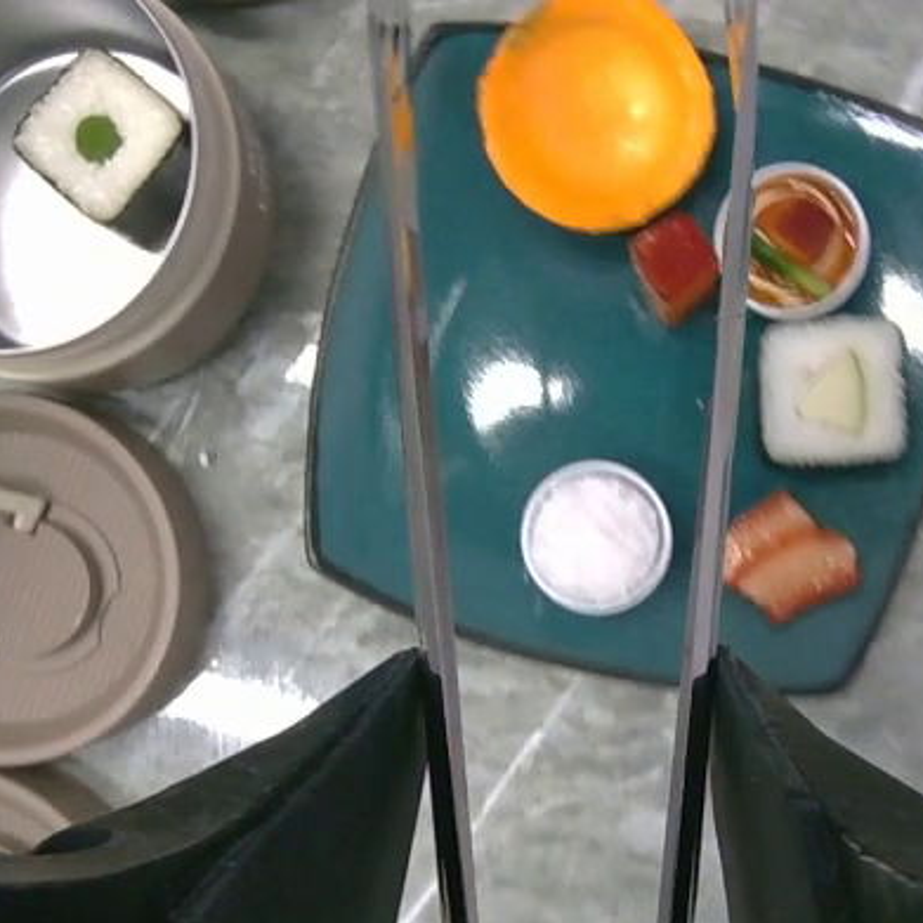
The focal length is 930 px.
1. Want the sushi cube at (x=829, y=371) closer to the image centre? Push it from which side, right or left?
Right.
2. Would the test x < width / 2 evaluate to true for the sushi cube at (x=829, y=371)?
No.
